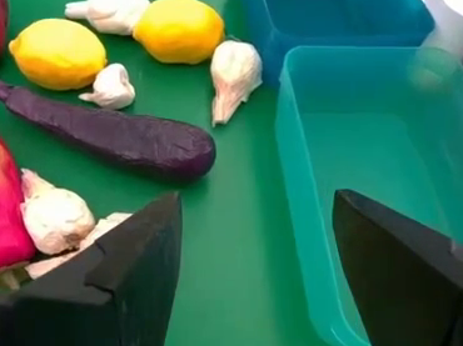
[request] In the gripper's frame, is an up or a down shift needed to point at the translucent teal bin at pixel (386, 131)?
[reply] down
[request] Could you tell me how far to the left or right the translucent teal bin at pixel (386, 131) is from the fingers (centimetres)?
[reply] right: 12.4 centimetres
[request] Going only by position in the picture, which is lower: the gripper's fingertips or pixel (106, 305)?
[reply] pixel (106, 305)
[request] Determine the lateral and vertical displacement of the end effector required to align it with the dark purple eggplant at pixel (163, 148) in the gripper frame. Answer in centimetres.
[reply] left: 4.4 centimetres; down: 3.7 centimetres
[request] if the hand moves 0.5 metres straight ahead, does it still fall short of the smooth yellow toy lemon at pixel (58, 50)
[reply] no
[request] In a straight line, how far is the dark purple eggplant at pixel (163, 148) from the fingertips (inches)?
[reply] 6.2 inches
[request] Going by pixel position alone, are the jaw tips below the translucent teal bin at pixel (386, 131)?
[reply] yes
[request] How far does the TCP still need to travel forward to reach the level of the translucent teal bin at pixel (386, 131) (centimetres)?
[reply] 20.7 centimetres
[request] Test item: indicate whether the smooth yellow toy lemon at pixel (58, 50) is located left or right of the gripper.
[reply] left
